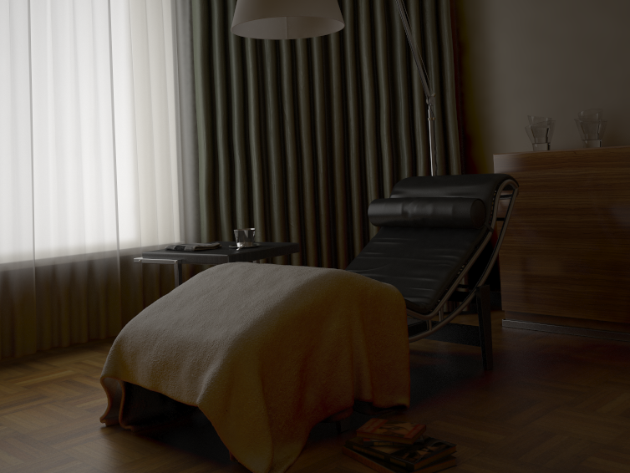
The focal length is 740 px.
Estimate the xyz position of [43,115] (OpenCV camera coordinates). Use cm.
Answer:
(-135, -60, 361)

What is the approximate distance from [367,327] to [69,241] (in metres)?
1.88

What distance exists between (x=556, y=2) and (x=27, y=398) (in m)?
3.27

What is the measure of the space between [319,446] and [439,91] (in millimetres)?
2489

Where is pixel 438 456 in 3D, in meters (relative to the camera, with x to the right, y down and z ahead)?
(0.34, 0.61, 2.15)

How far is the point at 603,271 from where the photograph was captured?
3.51 meters

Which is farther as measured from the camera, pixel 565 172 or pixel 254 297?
pixel 565 172

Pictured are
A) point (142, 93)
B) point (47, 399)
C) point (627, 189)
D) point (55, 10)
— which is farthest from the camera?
point (142, 93)

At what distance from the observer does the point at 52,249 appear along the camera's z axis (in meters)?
3.71

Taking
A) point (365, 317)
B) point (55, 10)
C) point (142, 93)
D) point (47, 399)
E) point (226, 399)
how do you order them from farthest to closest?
1. point (142, 93)
2. point (55, 10)
3. point (47, 399)
4. point (365, 317)
5. point (226, 399)

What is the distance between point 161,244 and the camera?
13.7 feet

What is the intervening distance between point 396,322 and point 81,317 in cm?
187

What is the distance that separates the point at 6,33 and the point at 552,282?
293cm

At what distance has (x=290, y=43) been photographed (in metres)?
4.18

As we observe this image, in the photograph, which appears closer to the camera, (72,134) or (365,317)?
(365,317)

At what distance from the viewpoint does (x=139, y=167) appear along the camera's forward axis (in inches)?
159

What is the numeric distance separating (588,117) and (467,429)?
1.85 m

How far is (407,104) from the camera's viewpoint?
422 cm

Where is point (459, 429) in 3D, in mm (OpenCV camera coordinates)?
(460, 607, 2441)

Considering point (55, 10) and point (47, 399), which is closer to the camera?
point (47, 399)

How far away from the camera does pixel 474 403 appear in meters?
2.70

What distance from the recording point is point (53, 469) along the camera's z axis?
2.27m

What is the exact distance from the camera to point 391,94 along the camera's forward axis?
14.1 feet
